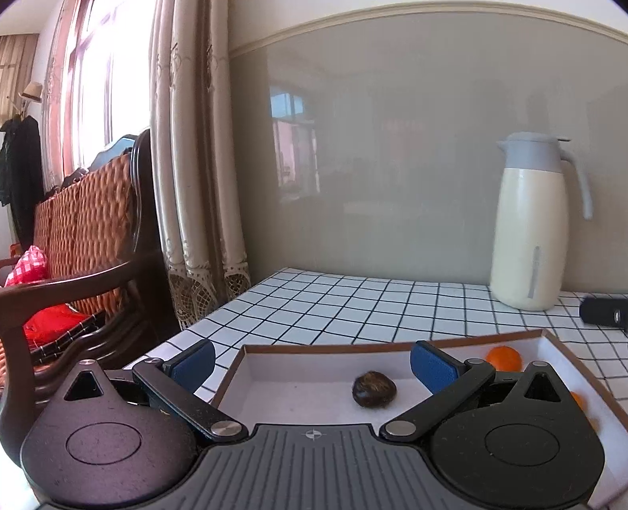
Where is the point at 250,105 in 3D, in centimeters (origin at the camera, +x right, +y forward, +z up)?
(-15.1, 63.2, 35.7)

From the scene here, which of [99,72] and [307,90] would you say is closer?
[307,90]

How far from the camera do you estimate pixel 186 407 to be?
6.6cm

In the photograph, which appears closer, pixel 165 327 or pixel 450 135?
pixel 450 135

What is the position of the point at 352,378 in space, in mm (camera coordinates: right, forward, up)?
(39, 277, -123)

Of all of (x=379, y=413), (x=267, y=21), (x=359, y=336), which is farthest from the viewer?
(x=267, y=21)

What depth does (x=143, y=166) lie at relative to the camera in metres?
0.644

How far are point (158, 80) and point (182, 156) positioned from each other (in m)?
0.217

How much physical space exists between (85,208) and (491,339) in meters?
1.173

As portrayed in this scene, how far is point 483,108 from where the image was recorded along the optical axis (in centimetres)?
42.6

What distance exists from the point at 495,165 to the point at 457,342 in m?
0.359

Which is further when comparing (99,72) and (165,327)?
(99,72)

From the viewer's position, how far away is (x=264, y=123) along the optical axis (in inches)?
24.68

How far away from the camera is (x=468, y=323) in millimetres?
374

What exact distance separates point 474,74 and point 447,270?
386mm

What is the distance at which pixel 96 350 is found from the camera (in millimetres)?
538

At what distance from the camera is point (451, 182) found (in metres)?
0.490

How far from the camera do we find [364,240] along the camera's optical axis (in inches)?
23.30

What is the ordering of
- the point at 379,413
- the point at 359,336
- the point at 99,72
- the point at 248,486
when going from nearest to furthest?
the point at 248,486 → the point at 379,413 → the point at 359,336 → the point at 99,72

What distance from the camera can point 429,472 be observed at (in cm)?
4.3

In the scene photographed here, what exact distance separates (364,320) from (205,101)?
0.561 meters

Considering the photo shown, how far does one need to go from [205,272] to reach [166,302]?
17.5cm

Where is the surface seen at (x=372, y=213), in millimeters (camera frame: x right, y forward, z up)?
(114, 572, 82)
